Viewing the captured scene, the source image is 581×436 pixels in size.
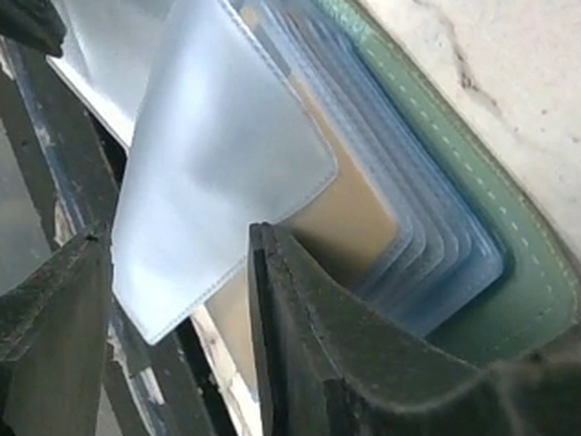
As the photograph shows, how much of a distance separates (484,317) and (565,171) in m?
0.030

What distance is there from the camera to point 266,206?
5.94 inches

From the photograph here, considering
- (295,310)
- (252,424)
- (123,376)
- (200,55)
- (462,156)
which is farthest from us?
(123,376)

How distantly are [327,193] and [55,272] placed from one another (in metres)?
0.051

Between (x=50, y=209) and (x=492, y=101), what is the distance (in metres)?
0.281

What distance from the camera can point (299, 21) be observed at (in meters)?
0.134

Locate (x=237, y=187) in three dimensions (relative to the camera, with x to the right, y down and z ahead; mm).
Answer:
(-12, -7, 156)

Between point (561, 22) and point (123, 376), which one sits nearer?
point (561, 22)

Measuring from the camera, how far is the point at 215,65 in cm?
14.6

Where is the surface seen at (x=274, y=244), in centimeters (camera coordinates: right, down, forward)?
(-0.3, 0.5, 13.3)

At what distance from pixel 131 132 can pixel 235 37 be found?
0.072 m

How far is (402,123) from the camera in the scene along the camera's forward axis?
0.128 metres

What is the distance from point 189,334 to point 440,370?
208mm

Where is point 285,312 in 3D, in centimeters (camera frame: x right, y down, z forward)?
(-0.1, 1.3, 10.4)

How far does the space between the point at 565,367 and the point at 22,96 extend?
326 mm

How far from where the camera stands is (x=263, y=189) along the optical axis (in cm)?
15.0

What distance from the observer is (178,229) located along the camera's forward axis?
0.578 ft

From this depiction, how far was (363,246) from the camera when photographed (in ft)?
0.431

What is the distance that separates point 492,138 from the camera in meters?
0.120

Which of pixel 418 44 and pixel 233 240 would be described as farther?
pixel 233 240

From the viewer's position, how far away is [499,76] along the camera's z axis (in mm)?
113

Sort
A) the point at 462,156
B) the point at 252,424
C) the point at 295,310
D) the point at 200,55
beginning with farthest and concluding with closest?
the point at 252,424 > the point at 200,55 > the point at 462,156 > the point at 295,310
